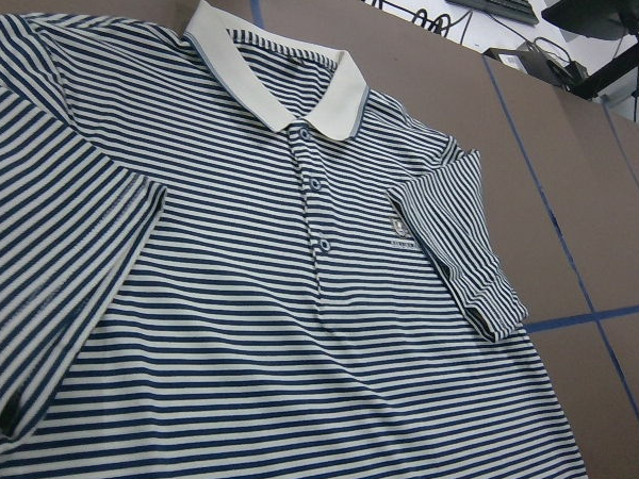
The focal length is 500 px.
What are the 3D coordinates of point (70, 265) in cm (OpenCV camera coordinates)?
(-12.7, 1.3, 25.2)

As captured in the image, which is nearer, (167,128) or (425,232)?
(167,128)

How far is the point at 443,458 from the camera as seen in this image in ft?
1.14

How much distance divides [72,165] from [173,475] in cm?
17.4

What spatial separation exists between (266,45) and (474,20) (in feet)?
2.56

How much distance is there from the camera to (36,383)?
21.1cm

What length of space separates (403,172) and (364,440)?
0.25m

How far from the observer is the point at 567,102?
84.7 centimetres

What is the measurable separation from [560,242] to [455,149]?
19.5 cm

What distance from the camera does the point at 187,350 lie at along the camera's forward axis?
0.27 metres

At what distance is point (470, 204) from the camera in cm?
49.5

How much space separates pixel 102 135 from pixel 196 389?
161mm

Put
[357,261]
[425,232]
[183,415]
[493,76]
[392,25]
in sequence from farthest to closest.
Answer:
[493,76], [392,25], [425,232], [357,261], [183,415]

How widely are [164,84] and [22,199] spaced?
5.29 inches

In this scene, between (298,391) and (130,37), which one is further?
(130,37)

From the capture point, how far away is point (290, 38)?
0.45 metres

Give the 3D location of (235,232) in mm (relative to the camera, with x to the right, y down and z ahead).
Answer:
(-55, -5, 328)

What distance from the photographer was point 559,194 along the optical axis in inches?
26.23

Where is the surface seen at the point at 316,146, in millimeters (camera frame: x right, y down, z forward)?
(-2, -77, 408)

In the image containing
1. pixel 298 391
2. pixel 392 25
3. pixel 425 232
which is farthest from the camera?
pixel 392 25

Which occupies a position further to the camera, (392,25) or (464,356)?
(392,25)

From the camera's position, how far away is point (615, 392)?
20.83 inches

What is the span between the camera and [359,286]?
371 millimetres
